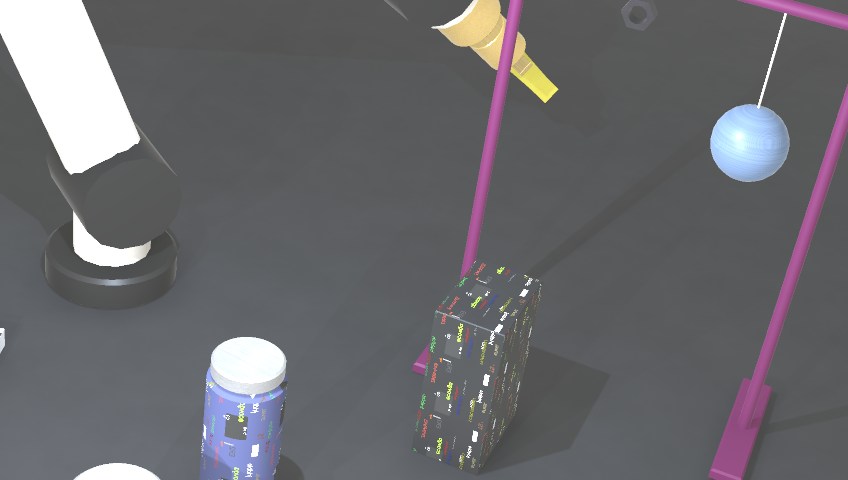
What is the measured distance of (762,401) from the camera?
1409 millimetres

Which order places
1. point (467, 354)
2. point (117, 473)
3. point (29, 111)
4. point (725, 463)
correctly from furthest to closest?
1. point (29, 111)
2. point (725, 463)
3. point (467, 354)
4. point (117, 473)

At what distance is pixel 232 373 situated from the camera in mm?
1110

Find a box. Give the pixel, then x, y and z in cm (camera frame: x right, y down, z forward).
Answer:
(475,365), at (4.4, 10.7, 122.1)

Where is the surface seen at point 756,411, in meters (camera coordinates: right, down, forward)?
(0.324, 0.167, 1.394)

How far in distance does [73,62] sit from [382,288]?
413 millimetres

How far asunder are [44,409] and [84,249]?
7.69 inches

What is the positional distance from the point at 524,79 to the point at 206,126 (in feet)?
1.350

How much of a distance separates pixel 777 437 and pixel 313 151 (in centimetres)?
66.2

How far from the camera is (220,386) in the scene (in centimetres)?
111.9

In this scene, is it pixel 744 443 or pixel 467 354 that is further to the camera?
pixel 744 443

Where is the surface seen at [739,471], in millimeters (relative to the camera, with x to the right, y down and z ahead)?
(289, 212, 1313)

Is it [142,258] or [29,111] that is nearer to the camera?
[142,258]

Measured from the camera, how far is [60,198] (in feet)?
5.149

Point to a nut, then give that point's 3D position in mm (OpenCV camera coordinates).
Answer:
[635, 21], at (180, -186, 1217)

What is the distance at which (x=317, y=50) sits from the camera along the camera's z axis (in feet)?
6.486

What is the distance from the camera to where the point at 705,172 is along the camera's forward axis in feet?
5.996

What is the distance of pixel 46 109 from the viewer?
130.3 cm

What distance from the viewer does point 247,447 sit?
1.138 metres
